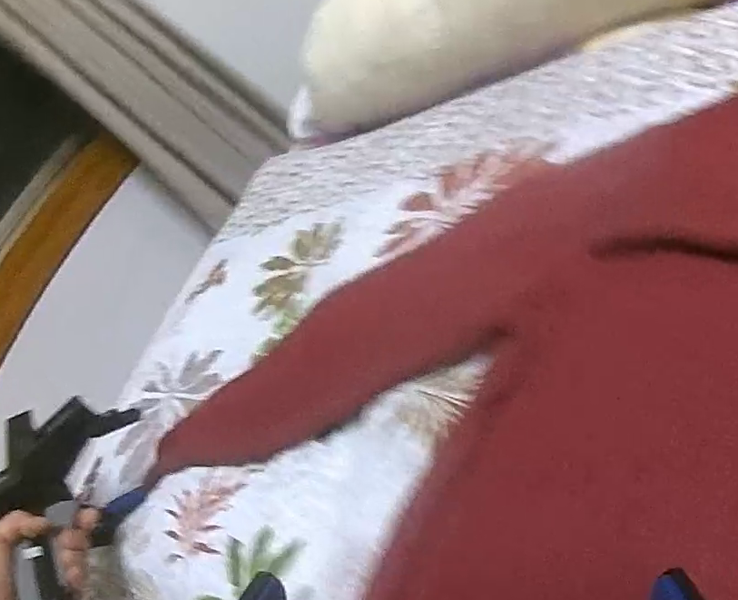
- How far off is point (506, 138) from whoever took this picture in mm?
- 528 millimetres
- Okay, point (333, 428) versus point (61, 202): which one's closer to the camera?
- point (333, 428)
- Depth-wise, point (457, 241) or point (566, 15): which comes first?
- point (457, 241)
